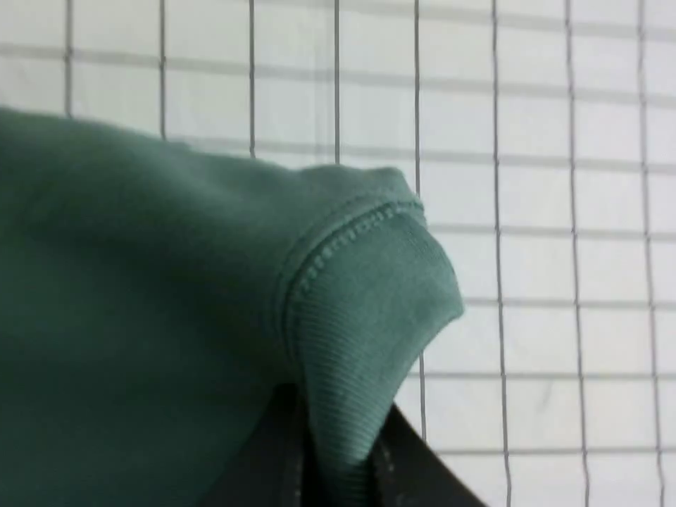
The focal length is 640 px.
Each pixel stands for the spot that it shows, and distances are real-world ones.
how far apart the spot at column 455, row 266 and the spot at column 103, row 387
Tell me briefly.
That's roughly 210 mm.
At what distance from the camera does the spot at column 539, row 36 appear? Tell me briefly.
Estimated at 378 mm.
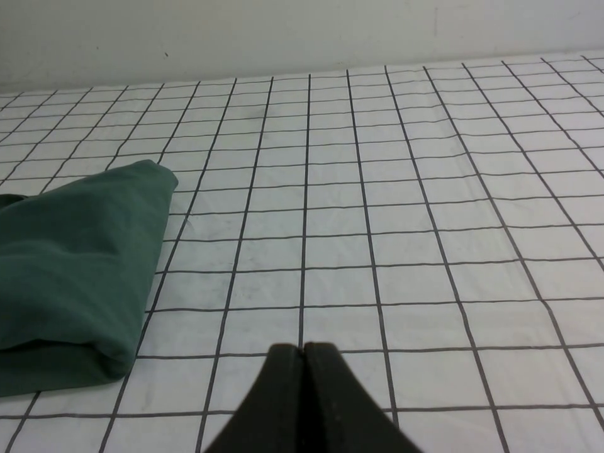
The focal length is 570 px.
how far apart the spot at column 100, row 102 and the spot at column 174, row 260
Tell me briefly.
That's roughly 376 mm.
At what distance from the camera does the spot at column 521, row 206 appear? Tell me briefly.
Estimated at 436 mm.
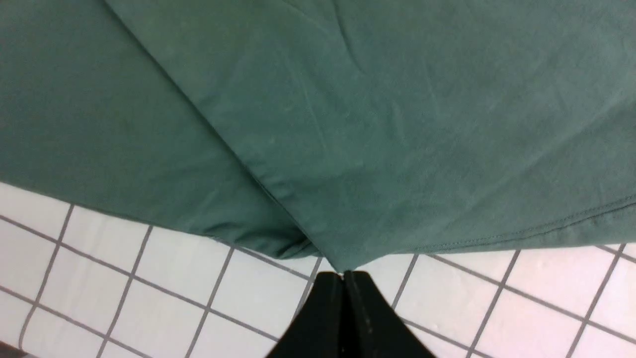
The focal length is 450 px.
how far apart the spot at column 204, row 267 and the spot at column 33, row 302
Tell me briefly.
That's roughly 106 mm.
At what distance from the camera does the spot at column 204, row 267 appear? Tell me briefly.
Estimated at 256 mm.
